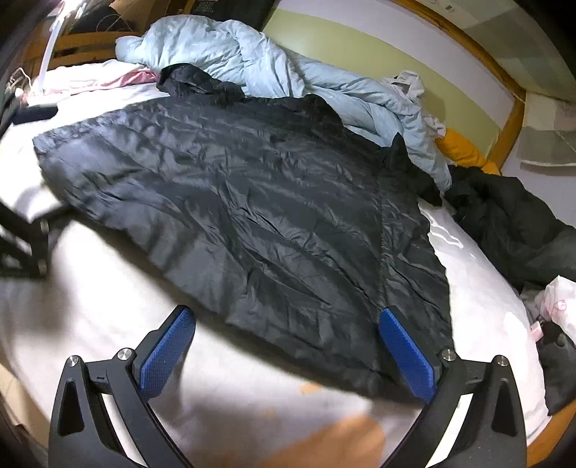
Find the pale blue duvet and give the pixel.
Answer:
(230, 54)

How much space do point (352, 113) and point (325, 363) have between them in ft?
2.55

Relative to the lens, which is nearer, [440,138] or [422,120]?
[422,120]

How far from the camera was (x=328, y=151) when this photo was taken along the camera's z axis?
0.33 meters

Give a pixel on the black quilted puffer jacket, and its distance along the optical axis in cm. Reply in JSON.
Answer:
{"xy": [252, 202], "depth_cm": 13.7}

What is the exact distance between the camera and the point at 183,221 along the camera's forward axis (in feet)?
0.34

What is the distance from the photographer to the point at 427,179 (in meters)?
0.46

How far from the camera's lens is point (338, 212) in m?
0.17

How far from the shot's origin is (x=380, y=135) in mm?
674

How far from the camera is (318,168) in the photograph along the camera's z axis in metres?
0.24

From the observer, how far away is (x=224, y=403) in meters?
0.08

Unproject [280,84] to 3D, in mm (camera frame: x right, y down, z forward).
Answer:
(-21, -504, 577)

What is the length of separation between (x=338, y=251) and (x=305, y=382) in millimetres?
79

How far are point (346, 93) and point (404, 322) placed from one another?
793mm

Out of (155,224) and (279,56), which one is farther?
(279,56)

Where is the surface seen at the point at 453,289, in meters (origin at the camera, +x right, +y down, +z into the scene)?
(0.188, 0.053, 0.195)

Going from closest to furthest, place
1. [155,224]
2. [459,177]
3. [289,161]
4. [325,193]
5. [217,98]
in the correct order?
1. [155,224]
2. [325,193]
3. [289,161]
4. [217,98]
5. [459,177]

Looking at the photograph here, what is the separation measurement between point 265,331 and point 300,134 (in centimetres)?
36.2

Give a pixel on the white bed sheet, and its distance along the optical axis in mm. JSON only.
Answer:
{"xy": [108, 324], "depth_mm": 74}

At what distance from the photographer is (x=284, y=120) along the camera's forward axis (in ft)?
1.45

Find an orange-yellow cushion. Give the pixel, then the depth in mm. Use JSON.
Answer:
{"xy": [464, 151], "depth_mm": 710}
